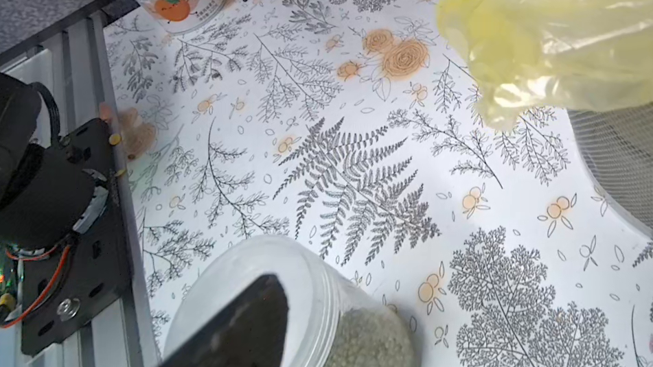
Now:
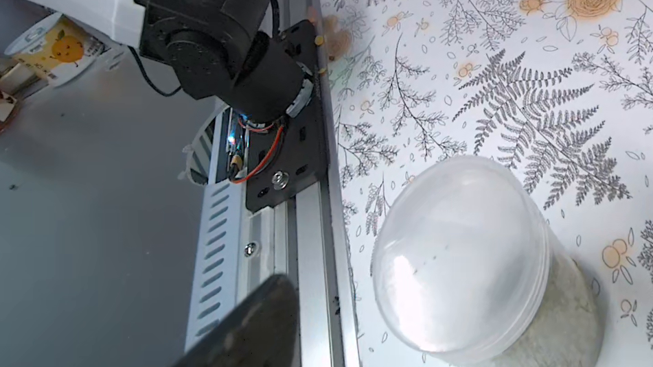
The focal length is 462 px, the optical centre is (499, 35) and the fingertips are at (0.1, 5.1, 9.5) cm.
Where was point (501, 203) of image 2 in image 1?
[290, 275]
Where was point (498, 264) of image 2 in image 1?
[294, 335]
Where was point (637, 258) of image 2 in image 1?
[447, 287]
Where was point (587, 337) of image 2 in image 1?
out of view
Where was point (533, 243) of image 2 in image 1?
[317, 307]
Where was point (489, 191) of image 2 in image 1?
[278, 266]
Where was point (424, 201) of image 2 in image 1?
[216, 292]
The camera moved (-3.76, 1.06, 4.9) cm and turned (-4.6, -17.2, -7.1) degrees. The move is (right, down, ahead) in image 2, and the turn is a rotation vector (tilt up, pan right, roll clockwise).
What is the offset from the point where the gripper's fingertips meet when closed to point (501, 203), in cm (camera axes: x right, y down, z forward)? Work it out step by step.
Same point in image 1: (290, 275)
Lens distortion: small
Without the rotation = (290, 275) rotated by (4.6, 17.2, 7.1) degrees = (423, 195)
Shift in x = 423 - 501 = -78 px
Pixels from centre = 423 - 499 = -76 px
Depth = (focal length · move right - pixels from centre · move ahead) / shift = (462 · (-3.76) - (-76) · 4.9) / (-78) = (-1737.12 - (-372.4)) / (-78) = -1364.72 / (-78) = 17.5 cm
Right of the camera ≈ 0.1 cm
Down from the camera ≈ 6.0 cm
From the fingertips = (right, down, depth) - fingertips = (0.1, 6.0, 17.5) - (0.1, 5.1, 9.5) = (0.0, 0.9, 8.0) cm
Between the fingers? no
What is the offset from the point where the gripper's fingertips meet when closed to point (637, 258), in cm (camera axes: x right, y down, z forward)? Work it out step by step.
Same point in image 1: (447, 287)
Lens distortion: small
Without the rotation = (447, 287) rotated by (4.6, 17.2, 7.1) degrees = (558, 242)
Shift in x = 558 - 637 = -79 px
Pixels from centre = 558 - 499 = 59 px
Depth = (focal length · move right - pixels from centre · move ahead) / shift = (462 · (-3.76) - 59 · 4.9) / (-79) = (-1737.12 - 289.1) / (-79) = -2026.22 / (-79) = 25.6 cm
Right of the camera ≈ 7.7 cm
Down from the camera ≈ 11.6 cm
From the fingertips = (right, down, depth) - fingertips = (7.7, 11.6, 25.6) - (0.1, 5.1, 9.5) = (7.6, 6.5, 16.1) cm
Between the fingers? no
